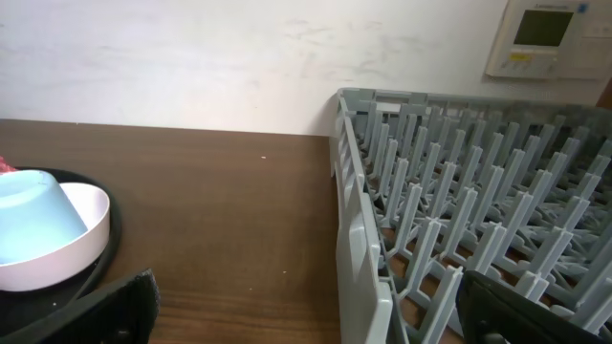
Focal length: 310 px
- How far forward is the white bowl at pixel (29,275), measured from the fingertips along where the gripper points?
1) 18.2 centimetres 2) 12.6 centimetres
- 2
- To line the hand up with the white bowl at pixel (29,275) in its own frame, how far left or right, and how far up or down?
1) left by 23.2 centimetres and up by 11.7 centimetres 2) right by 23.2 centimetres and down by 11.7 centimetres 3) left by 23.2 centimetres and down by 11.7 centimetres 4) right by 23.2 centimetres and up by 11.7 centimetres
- 3
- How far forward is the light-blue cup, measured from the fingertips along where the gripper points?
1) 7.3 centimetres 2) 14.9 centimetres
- 2
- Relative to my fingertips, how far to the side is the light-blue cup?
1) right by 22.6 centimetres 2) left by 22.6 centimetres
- 2
